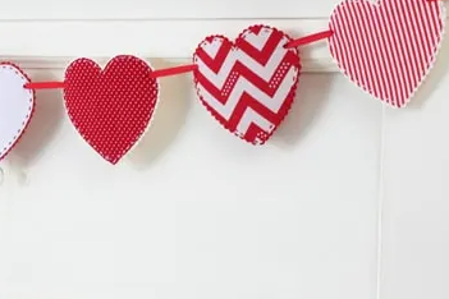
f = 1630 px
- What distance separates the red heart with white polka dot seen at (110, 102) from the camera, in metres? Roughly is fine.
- About 1.52 metres.
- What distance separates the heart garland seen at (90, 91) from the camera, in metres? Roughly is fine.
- About 1.53 metres.
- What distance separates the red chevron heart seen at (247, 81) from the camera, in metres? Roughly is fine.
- About 1.47 metres.
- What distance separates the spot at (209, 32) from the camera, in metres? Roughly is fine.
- About 1.50 metres.
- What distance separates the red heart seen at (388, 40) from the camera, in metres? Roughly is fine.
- About 1.42 metres.
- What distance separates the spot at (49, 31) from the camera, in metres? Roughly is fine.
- About 1.57 metres.
